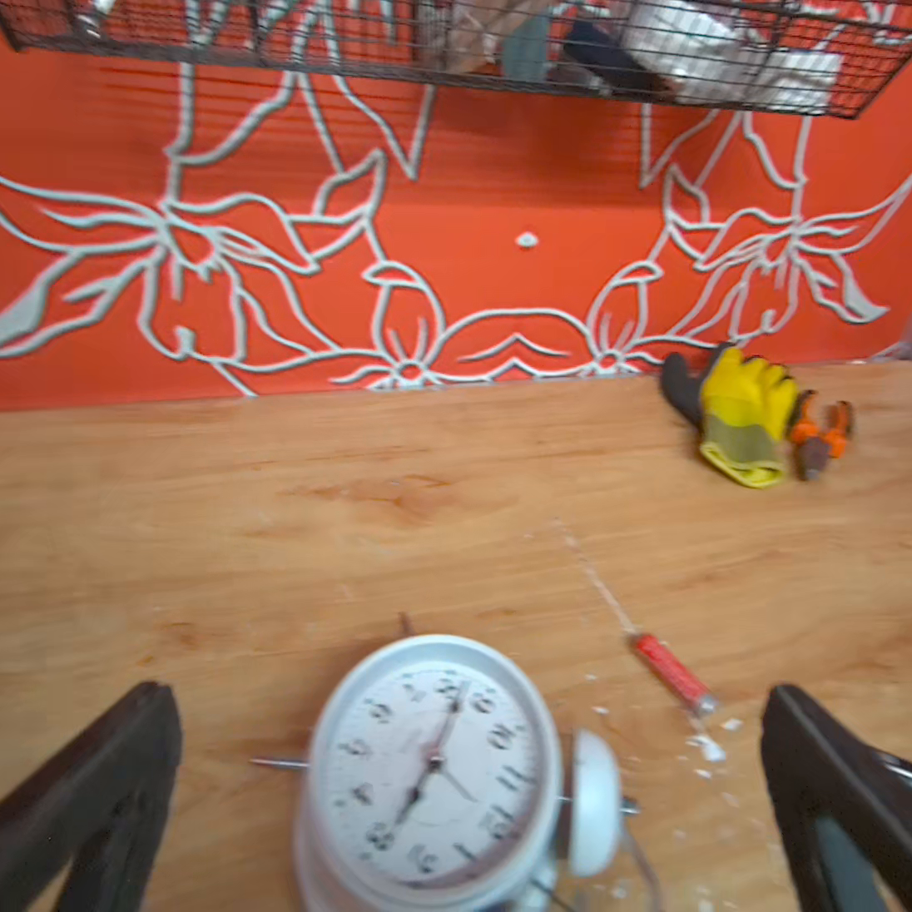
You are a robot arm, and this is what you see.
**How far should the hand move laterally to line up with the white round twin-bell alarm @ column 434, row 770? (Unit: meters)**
left by 0.019

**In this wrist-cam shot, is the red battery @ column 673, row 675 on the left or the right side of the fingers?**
right

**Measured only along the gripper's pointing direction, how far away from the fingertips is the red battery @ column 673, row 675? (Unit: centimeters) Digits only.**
15.1

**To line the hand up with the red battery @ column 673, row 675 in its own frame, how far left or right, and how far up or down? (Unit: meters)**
right by 0.107; down by 0.183

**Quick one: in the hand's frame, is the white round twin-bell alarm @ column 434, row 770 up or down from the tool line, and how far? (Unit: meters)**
down by 0.141

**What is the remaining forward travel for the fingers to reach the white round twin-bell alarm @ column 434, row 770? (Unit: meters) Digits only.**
0.076

